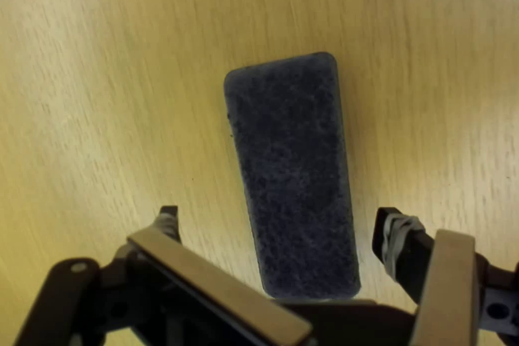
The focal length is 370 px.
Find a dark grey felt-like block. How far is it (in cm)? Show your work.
Location: (286, 151)
Edges: (244, 185), (348, 173)
Size in pixels = √((348 − 244)² + (185 − 173)²) = 105 px
Real size ≈ 4.8 cm
Distance = focal length × real size ÷ size in pixels = 370 × 4.8 ÷ 105 = 16.9 cm
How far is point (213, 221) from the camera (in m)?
0.23
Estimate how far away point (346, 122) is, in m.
0.19
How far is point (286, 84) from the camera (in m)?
0.16
